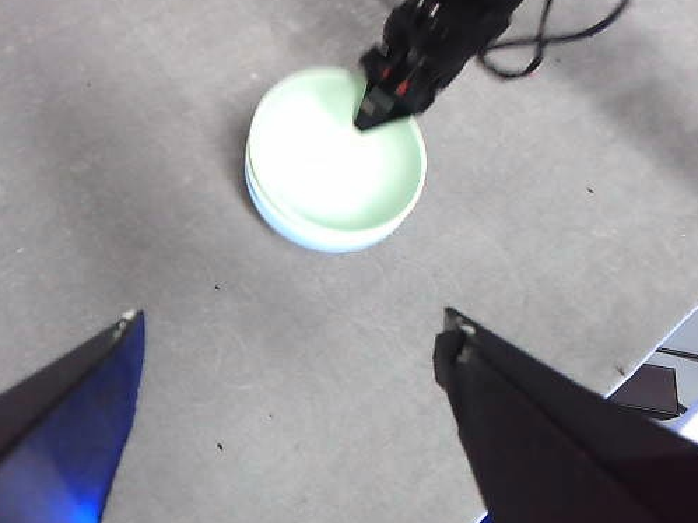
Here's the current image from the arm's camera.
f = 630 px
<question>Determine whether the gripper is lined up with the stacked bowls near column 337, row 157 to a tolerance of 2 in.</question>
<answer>No</answer>
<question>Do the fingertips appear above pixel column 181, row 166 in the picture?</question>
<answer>No</answer>
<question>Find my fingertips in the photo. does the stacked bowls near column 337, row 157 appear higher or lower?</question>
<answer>Higher</answer>
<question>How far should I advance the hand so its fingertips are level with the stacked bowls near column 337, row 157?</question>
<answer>37.4 cm</answer>
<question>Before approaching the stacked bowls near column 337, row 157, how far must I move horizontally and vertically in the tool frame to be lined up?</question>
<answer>3.6 cm to the right, 7.1 cm down</answer>
